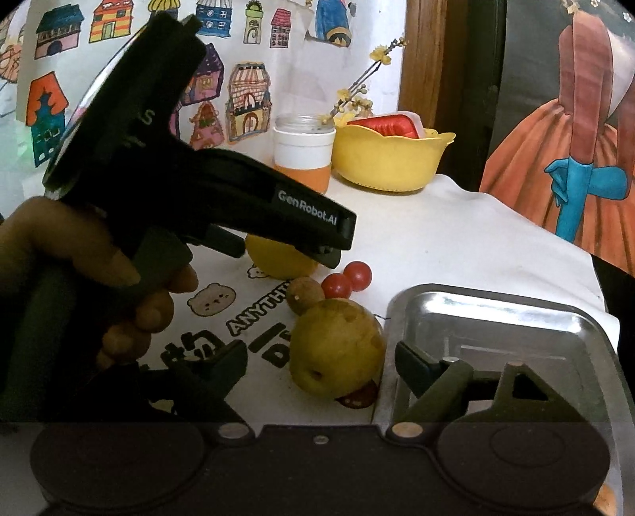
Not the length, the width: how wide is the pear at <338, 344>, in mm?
48 millimetres
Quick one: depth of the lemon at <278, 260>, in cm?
23.1 centimetres
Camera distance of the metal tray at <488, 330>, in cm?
20.6 centimetres
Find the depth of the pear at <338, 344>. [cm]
13.5 centimetres
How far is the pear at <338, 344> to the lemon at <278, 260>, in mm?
113 millimetres
